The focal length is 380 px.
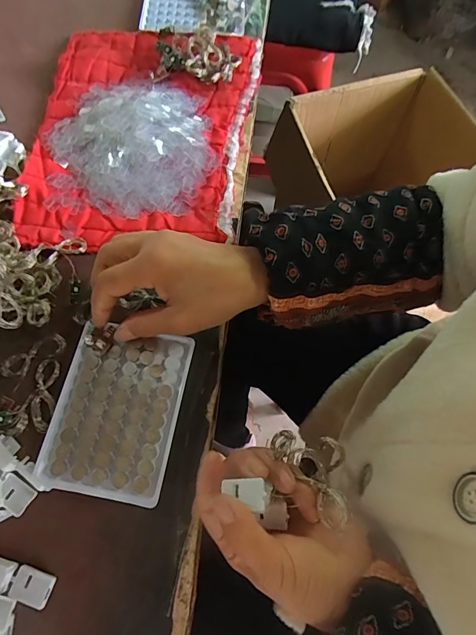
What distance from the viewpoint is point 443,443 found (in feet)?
0.70

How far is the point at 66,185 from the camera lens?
1.258 feet

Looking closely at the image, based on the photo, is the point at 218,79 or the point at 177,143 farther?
the point at 218,79

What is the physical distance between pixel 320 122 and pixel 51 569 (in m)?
0.86

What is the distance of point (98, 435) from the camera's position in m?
0.29

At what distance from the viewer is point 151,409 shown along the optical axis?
0.984 ft

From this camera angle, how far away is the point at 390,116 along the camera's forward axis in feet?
2.98

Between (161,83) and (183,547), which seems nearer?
(183,547)

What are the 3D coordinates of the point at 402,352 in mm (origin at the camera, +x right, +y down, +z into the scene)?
(174, 37, 400)

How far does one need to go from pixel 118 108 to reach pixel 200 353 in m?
0.28

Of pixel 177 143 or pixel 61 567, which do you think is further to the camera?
pixel 177 143

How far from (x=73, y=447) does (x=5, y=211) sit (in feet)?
0.77

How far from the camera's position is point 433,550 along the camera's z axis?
8.20 inches

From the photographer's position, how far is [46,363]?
0.32 meters

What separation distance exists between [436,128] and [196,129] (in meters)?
0.83

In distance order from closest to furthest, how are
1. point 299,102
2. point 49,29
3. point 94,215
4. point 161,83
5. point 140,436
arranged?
point 140,436
point 94,215
point 161,83
point 49,29
point 299,102

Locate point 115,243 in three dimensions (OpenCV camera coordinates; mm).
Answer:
(-91, -55, 281)

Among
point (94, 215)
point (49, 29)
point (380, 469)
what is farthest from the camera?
point (49, 29)

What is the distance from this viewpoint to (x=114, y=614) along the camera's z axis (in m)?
0.26

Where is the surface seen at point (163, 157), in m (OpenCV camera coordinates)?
(-0.075, -0.163, 0.386)

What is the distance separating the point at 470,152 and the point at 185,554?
119.6 cm

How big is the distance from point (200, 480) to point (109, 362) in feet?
0.41

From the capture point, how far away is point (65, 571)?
271 mm
